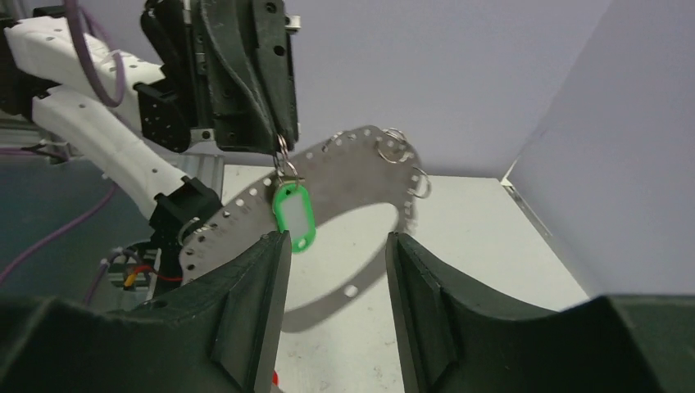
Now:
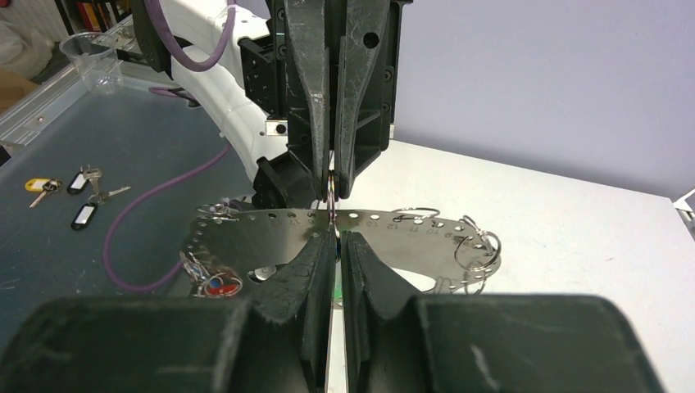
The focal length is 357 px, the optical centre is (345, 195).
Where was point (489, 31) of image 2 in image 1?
[339, 64]
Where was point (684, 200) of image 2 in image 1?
[506, 178]
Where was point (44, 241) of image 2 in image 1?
out of view
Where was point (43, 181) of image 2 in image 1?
out of view
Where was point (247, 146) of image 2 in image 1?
[140, 184]
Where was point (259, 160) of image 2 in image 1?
[156, 197]
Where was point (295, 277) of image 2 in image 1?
on the gripper
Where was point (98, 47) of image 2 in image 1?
out of view
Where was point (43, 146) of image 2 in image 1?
out of view
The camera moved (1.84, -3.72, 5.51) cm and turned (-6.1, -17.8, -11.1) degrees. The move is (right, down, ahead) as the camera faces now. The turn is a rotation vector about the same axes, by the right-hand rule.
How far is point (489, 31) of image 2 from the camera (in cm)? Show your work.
Same point in image 1: (339, 64)
Lens distortion: small
Without the rotation = (339, 64) rotated by (6.1, 17.8, 11.1) degrees = (488, 23)
Shift in y = 23 - 31 = -8 px, too small to triangulate
Depth: about 56.3 cm
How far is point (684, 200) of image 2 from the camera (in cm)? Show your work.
Same point in image 1: (506, 178)
Lens distortion: small
Without the rotation = (506, 178) rotated by (6.1, 17.8, 11.1) degrees = (673, 183)
Shift in y = 183 - 200 = -17 px
Pixels from centre = 183 - 195 = -12 px
Depth = (focal length * move down - pixels from centre * move ahead) / shift = (357 * (-3.72) - (-12) * 5.51) / (-17) = (-1328.04 - (-66.12)) / (-17) = -1261.92 / (-17) = 74.2 cm
